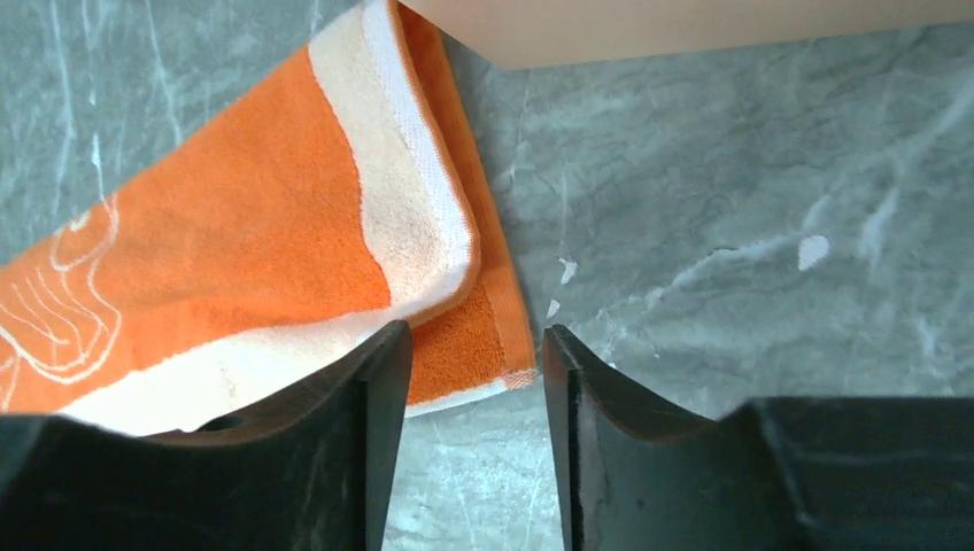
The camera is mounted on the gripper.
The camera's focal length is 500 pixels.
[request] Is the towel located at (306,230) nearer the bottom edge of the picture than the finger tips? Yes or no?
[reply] no
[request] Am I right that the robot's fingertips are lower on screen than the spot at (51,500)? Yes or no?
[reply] no
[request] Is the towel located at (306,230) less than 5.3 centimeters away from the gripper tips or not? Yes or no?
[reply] no
